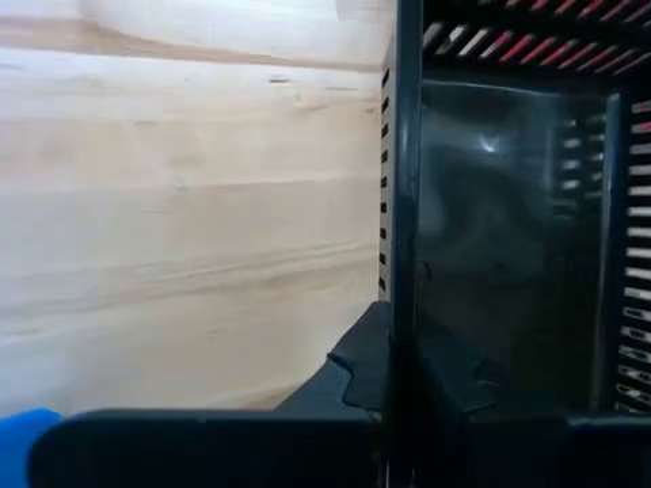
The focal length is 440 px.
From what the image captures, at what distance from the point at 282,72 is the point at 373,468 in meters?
0.33

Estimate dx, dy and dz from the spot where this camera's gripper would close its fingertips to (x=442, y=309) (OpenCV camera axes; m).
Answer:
(0.030, 0.007, 0.072)

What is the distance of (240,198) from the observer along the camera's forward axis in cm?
30.3

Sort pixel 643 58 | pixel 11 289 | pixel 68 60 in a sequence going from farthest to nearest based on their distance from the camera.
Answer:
1. pixel 68 60
2. pixel 11 289
3. pixel 643 58

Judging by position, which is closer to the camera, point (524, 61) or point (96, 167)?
point (524, 61)

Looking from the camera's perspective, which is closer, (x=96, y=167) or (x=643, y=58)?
(x=643, y=58)

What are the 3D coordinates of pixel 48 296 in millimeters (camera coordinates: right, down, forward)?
(-158, 30, 263)

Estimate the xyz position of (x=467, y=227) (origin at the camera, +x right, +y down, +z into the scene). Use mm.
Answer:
(61, -7, 182)

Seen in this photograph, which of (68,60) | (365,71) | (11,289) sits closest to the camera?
(11,289)

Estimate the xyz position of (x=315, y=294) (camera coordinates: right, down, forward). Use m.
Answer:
(-0.006, 0.035, 0.306)

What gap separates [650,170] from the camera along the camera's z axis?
18.0 cm

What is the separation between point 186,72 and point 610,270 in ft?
0.93

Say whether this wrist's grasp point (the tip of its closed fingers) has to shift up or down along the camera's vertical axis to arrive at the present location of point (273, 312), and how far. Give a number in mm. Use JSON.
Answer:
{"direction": "down", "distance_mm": 25}

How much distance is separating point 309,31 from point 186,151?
140 millimetres

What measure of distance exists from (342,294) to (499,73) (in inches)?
7.11

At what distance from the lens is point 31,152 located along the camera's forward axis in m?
0.27

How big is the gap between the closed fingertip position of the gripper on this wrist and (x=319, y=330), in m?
0.20

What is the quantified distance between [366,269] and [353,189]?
6.1 centimetres

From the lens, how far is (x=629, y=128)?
0.623 ft

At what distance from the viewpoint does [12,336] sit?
257 mm

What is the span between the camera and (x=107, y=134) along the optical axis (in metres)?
0.28

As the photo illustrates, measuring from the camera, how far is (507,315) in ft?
0.61

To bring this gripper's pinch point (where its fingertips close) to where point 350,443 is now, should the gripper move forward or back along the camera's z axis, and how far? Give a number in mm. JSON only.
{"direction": "back", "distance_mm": 74}

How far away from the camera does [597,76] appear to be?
0.611 feet

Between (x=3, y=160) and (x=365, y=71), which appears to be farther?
(x=365, y=71)

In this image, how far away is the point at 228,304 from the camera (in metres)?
0.29

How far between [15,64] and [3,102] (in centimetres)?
2.5
